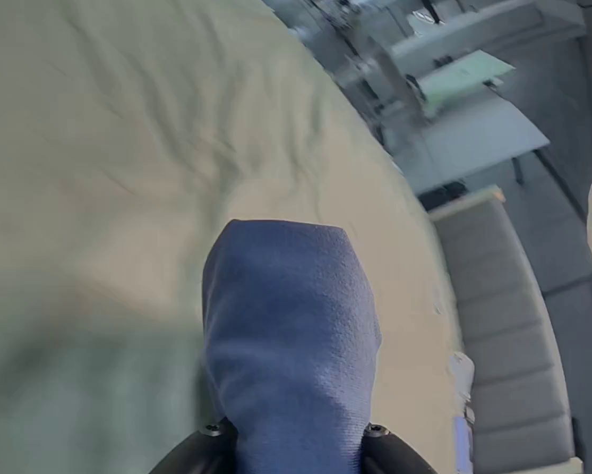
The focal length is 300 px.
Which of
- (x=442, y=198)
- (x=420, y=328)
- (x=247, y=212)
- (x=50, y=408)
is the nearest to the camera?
(x=50, y=408)

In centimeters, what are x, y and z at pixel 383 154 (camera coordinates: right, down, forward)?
(31.8, -31.2, 107.4)

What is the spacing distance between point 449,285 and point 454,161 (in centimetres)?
224.5

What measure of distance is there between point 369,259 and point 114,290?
44.2 centimetres

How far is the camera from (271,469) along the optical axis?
0.064 metres

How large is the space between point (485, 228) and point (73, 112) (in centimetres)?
137.7

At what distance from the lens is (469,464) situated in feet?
2.132

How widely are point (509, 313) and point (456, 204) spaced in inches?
23.67

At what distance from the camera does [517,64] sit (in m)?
5.026

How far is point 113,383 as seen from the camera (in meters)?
0.130

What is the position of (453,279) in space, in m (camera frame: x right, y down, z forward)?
(0.648, 0.157, 1.128)

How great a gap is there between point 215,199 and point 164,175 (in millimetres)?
54

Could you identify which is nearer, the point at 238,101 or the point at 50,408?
the point at 50,408

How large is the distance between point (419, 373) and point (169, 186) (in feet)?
1.880

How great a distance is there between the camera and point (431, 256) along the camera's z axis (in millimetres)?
1067

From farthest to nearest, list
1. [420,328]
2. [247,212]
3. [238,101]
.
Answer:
1. [420,328]
2. [238,101]
3. [247,212]

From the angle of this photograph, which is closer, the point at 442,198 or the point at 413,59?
the point at 442,198

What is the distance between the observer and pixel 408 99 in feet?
10.115

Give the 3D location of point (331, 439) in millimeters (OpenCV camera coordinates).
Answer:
(10, 55, 70)

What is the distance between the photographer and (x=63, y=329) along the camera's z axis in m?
0.124

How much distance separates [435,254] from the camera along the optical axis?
1132 millimetres

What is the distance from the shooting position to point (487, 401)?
0.778 meters

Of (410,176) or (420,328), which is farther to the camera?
(410,176)
